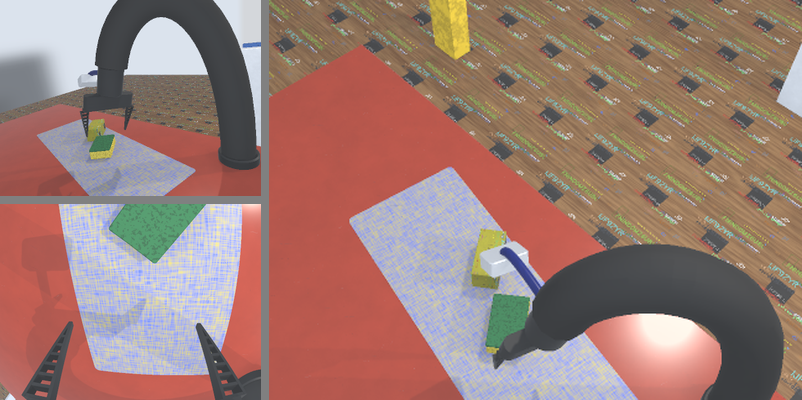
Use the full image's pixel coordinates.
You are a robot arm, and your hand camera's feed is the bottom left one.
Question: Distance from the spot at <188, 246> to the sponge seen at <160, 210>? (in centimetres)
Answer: 5.9

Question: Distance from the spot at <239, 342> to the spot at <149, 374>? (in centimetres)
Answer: 16.8

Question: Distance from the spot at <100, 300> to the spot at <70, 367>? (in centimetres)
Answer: 18.1

